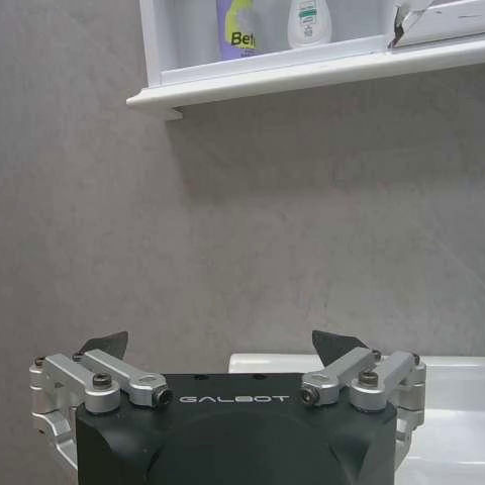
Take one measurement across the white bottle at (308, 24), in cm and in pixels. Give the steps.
True size ≈ 4.8 cm
Opposite edges: (288, 24), (331, 24)
Size in the image = 331 - 288 = 43 px
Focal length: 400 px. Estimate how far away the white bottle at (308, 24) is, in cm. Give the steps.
Depth = focal length * true size / size in the image = 400 * 4.8 / 43 = 44.7 cm
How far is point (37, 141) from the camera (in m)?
0.648
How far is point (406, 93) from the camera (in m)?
0.502
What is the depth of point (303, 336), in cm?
59.3
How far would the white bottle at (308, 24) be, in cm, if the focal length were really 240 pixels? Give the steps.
Depth = focal length * true size / size in the image = 240 * 4.8 / 43 = 26.8 cm
